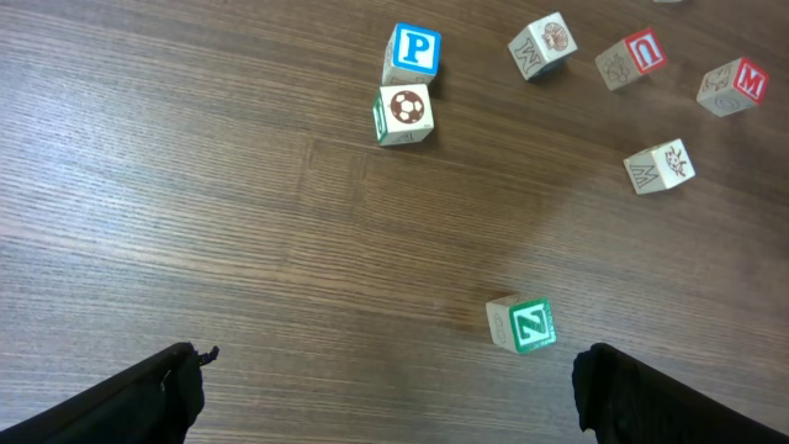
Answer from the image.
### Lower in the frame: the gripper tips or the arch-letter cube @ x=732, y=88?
The gripper tips are lower in the frame.

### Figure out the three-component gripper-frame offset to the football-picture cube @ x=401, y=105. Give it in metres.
0.004 metres to the right, 0.029 metres up and 0.181 metres forward to reach the football-picture cube @ x=401, y=105.

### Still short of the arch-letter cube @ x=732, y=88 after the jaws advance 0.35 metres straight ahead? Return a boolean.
false

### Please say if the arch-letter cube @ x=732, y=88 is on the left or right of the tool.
From what I can see, right.

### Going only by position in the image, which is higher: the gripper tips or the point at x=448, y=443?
The gripper tips are higher in the image.

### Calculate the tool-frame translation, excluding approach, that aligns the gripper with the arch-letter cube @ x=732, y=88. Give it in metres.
To center the arch-letter cube @ x=732, y=88 on the tool axis, the gripper moves 0.272 metres to the right and 0.030 metres up.

